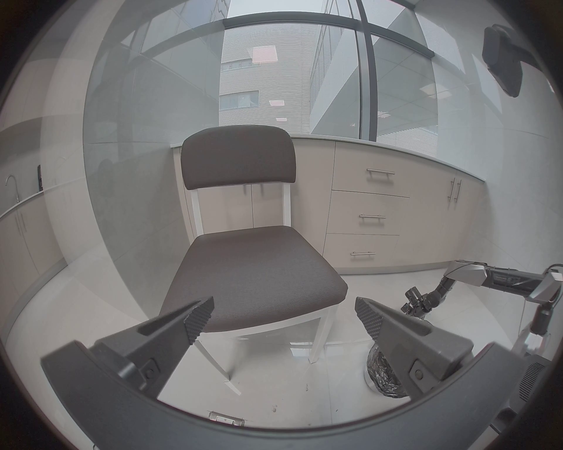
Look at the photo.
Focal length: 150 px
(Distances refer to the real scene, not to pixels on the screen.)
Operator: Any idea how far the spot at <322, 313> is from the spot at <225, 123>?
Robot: 146.2 centimeters
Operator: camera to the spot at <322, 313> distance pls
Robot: 30.2 centimeters
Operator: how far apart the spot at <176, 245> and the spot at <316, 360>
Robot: 85.6 centimeters
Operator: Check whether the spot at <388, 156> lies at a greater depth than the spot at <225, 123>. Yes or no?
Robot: no
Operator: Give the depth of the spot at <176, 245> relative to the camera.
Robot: 71.9 centimeters
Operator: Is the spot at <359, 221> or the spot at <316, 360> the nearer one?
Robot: the spot at <316, 360>
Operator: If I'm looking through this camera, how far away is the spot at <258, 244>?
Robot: 43.3 centimeters
